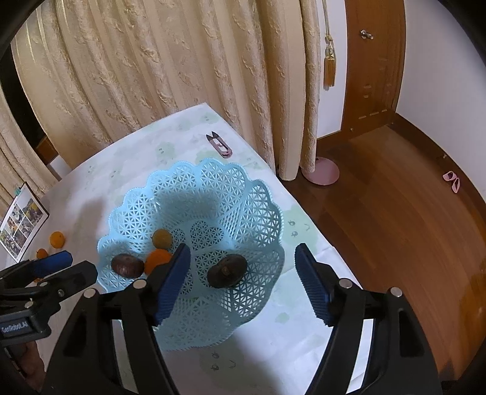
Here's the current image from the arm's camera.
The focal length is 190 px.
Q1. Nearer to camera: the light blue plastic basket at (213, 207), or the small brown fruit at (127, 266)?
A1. the small brown fruit

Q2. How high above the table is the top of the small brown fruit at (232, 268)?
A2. 1.3 inches

